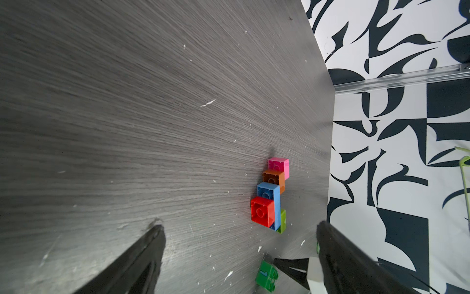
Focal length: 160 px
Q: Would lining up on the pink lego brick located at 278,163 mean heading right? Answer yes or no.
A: yes
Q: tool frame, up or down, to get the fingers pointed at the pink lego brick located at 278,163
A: down
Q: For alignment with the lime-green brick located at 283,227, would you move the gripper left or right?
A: right
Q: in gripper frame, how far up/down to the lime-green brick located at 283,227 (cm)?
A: down by 15.8
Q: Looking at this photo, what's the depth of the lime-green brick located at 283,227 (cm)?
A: 27.7
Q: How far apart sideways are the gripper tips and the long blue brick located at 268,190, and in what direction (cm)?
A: right by 4.6
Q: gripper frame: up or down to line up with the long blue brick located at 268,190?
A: down
